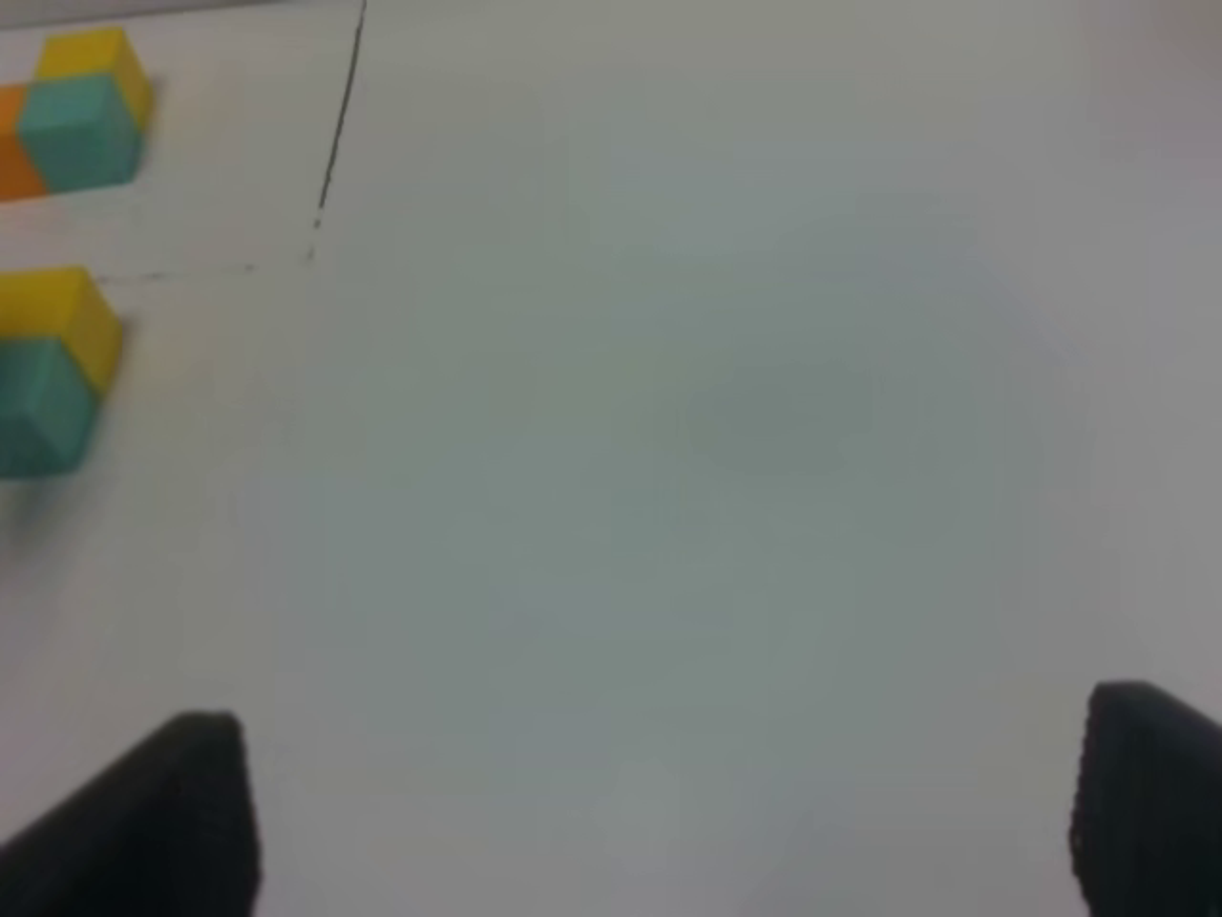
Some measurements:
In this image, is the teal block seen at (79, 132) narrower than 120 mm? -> Yes
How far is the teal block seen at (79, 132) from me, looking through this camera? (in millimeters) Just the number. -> 519
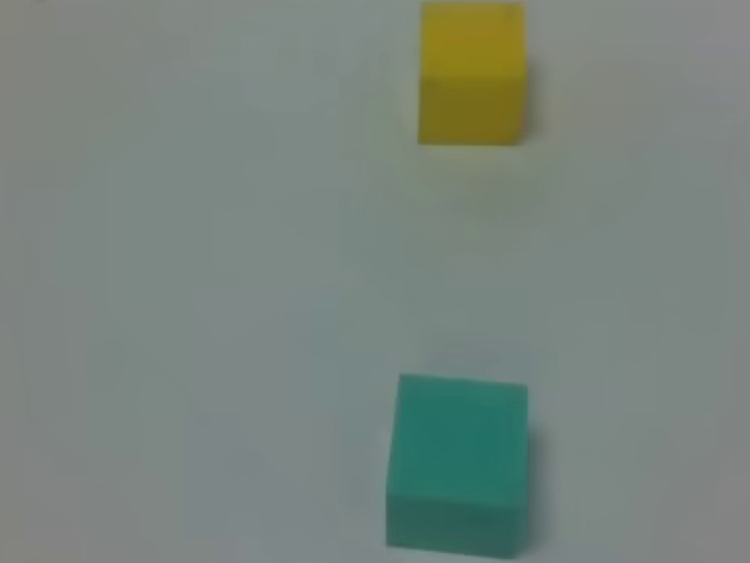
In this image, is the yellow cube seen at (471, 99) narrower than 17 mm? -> No
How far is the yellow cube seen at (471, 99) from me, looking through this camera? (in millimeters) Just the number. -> 439
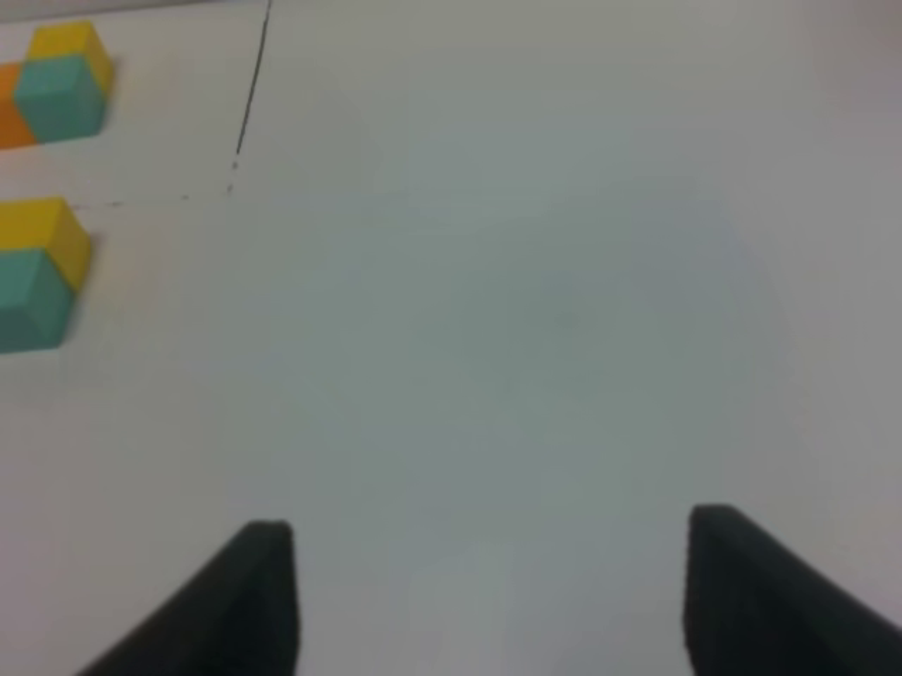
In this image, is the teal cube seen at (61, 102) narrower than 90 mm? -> Yes
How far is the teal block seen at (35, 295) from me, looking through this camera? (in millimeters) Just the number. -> 422
